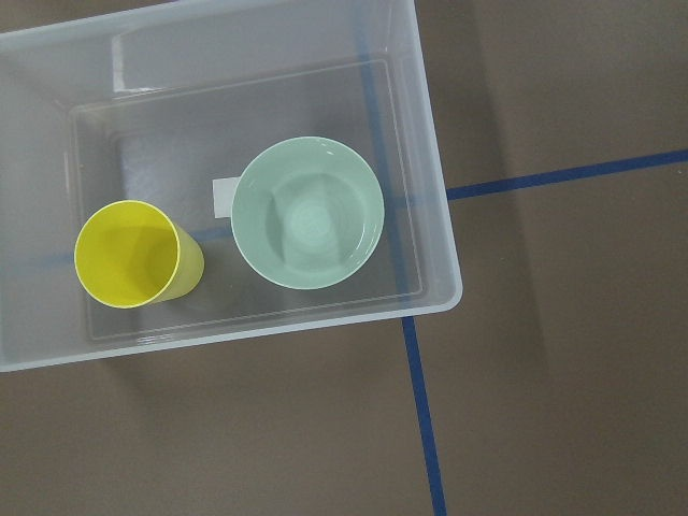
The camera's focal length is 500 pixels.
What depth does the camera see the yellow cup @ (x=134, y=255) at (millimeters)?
roughly 420 millimeters
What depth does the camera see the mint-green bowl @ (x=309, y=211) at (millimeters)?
roughly 431 millimeters
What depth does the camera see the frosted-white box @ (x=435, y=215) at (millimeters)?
roughly 344 millimeters
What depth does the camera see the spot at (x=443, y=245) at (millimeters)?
roughly 335 millimeters
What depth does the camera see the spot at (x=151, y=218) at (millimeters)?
roughly 390 millimeters
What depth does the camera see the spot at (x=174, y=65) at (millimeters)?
roughly 421 millimeters
